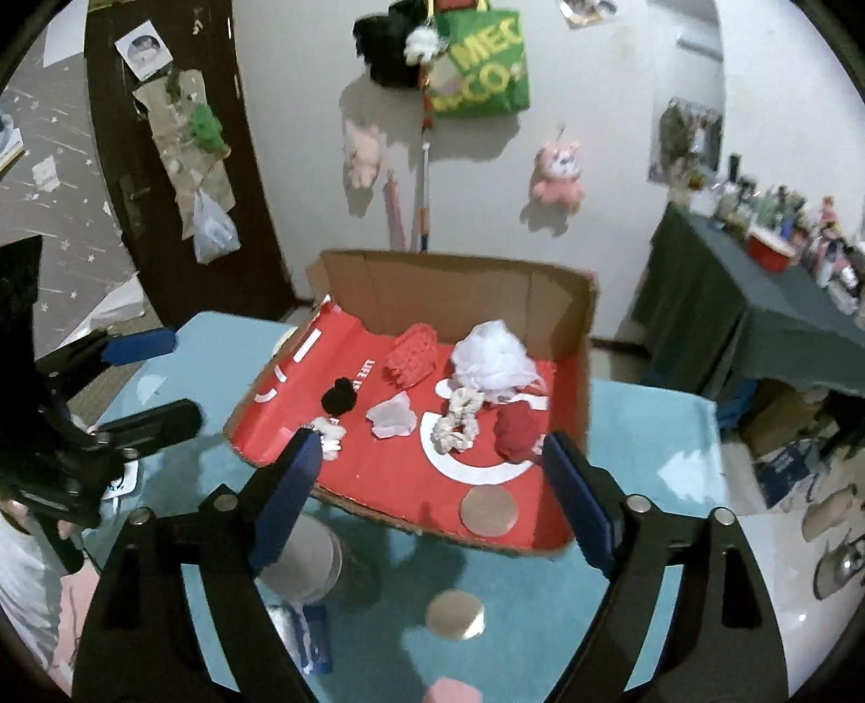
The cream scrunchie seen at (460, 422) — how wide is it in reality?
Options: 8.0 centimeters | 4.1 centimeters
4.1 centimeters

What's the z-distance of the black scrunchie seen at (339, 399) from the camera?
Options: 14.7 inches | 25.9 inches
14.7 inches

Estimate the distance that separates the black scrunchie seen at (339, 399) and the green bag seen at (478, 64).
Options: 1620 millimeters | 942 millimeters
942 millimeters

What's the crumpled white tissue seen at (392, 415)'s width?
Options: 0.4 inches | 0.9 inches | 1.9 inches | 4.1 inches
1.9 inches

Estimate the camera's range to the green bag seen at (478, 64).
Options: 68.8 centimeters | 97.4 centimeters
68.8 centimeters

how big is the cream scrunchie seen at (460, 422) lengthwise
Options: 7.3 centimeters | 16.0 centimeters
7.3 centimeters

